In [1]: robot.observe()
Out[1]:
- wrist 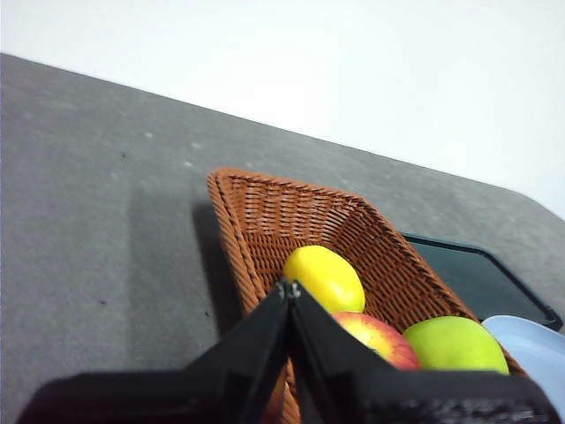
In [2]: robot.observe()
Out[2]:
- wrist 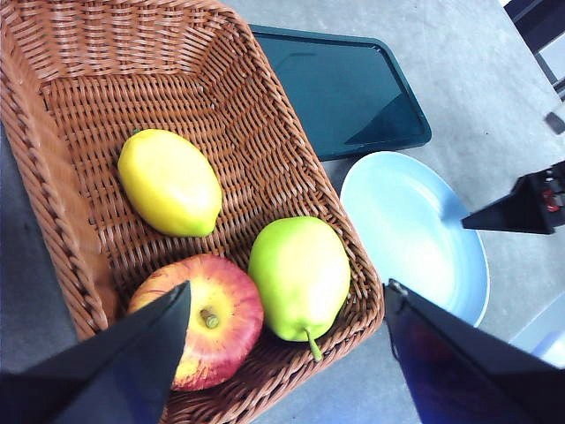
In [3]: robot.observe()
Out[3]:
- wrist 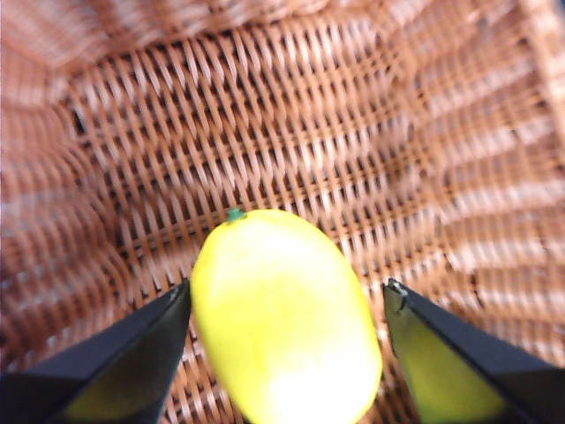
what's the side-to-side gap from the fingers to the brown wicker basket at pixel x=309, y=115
Right by 8 millimetres
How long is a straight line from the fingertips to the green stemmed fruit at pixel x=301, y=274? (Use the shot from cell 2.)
125 millimetres
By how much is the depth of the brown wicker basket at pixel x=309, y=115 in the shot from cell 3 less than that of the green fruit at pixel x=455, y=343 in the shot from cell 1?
74 millimetres
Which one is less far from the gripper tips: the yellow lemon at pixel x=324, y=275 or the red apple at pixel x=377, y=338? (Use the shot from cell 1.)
The red apple
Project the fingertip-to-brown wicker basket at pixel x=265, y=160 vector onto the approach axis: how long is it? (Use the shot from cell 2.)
224 millimetres
